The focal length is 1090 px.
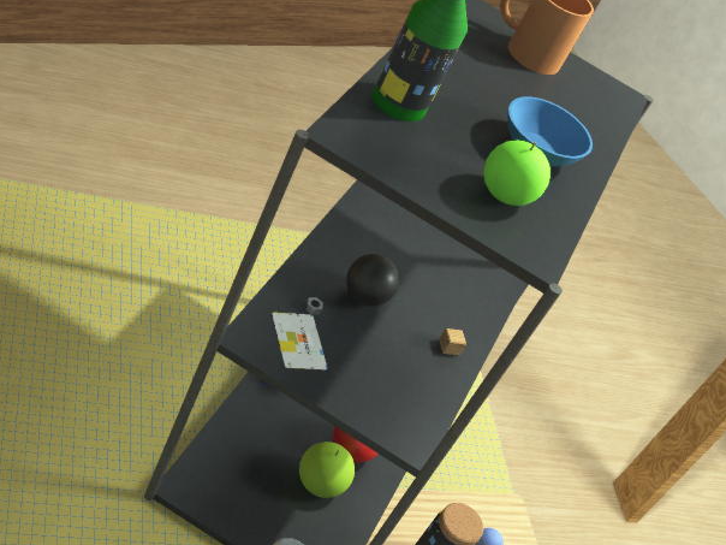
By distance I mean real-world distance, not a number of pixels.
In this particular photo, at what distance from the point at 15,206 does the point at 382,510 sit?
763mm

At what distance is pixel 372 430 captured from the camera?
1256mm

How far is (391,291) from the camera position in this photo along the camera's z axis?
1.368 metres

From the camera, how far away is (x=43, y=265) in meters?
1.693

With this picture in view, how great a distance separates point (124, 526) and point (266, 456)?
0.235 metres

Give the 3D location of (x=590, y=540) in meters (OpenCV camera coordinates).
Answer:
(0.578, 0.680, 2.764)

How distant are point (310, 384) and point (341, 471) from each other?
291 mm

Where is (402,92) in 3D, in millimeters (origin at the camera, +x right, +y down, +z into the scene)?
(40, -185, 1120)

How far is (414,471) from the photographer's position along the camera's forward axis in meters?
1.244

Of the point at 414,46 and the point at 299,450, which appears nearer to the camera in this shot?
the point at 414,46

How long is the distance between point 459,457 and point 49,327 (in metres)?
0.663

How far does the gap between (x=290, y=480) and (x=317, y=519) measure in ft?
0.229

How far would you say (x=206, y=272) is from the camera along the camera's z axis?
181.3 cm

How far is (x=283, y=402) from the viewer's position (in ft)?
5.438

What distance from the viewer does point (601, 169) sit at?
4.015ft

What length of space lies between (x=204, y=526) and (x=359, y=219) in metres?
0.466

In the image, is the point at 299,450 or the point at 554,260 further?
the point at 299,450

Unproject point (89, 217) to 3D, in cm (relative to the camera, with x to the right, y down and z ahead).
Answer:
(-45.2, -9.1, 180.3)

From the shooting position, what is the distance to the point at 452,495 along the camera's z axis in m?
1.670

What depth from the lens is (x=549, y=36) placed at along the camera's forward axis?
50.97 inches
